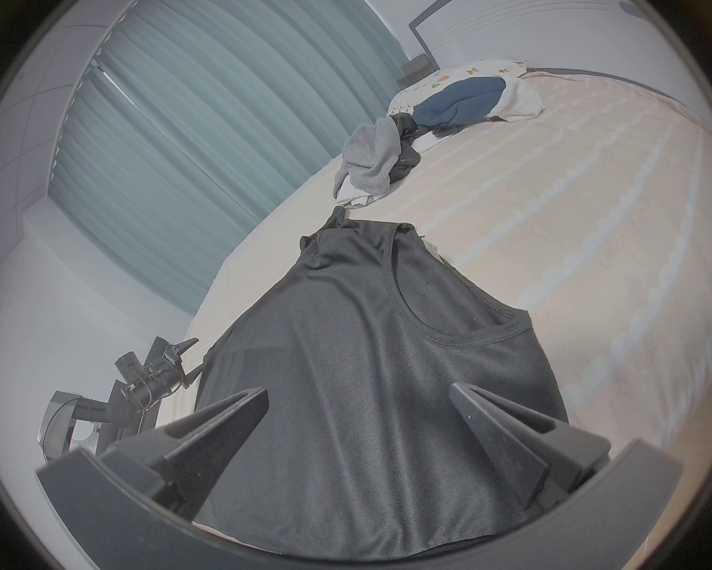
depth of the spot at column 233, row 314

About 510 mm.

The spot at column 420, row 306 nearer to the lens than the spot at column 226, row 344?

Yes.

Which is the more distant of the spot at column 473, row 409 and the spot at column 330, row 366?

The spot at column 330, row 366.

